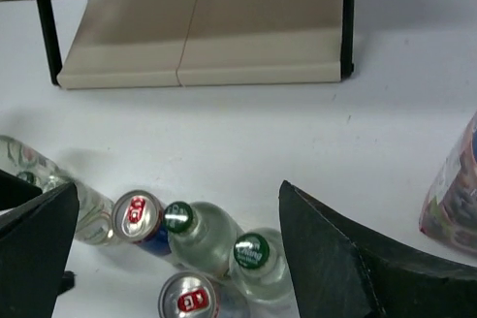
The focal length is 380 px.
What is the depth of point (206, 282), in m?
0.316
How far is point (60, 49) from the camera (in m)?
0.732
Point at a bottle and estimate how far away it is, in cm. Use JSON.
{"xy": [203, 233], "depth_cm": 31.8}
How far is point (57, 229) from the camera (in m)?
0.127
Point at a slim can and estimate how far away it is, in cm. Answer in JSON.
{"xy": [198, 306], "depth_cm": 30.7}
